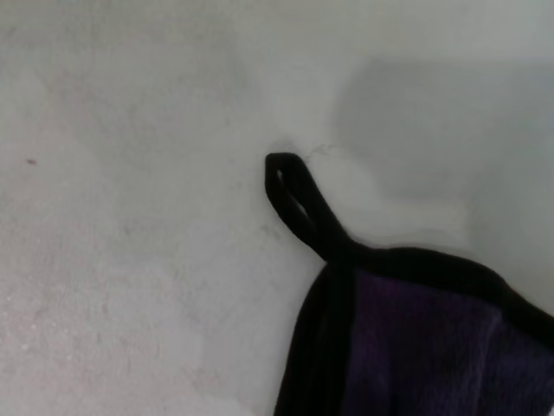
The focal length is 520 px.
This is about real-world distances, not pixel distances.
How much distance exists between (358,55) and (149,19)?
0.252ft

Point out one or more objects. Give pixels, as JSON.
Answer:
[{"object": "rag", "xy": [432, 347]}]

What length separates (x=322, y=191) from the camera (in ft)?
0.653

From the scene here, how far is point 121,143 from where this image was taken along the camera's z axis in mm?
195

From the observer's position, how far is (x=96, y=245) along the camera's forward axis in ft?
0.645

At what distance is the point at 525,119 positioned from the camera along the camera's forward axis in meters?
0.201

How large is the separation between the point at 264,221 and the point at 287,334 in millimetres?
45

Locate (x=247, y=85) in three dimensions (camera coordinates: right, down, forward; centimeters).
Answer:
(-1.3, -4.6, 19.4)

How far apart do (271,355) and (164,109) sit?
0.336 ft

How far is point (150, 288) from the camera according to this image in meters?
0.199

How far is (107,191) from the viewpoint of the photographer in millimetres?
196

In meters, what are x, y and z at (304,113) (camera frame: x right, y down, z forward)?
(0.008, -0.036, 0.196)

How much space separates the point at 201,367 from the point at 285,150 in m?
0.089

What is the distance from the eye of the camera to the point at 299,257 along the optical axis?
0.666 ft

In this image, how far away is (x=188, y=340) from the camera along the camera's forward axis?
0.202 metres
